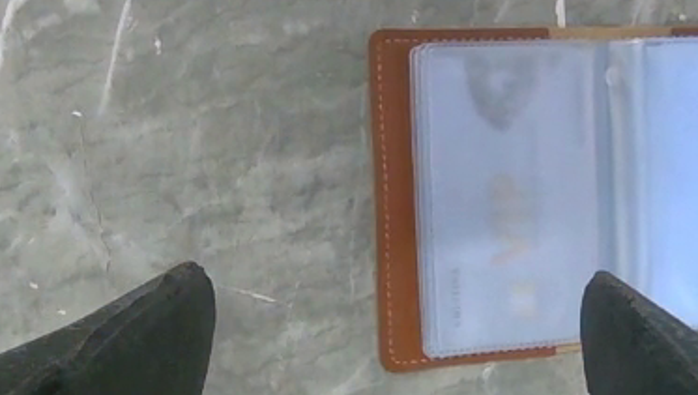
Question: The point at <0, 377> further away than the point at <362, 380>?
Answer: nope

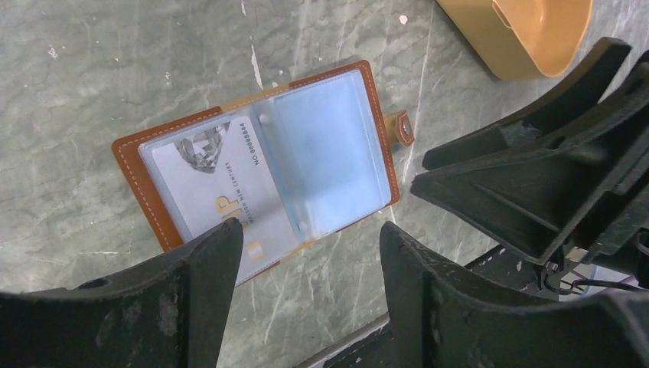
Question: The point at <238, 284> further away than the point at <436, 333>?
Answer: yep

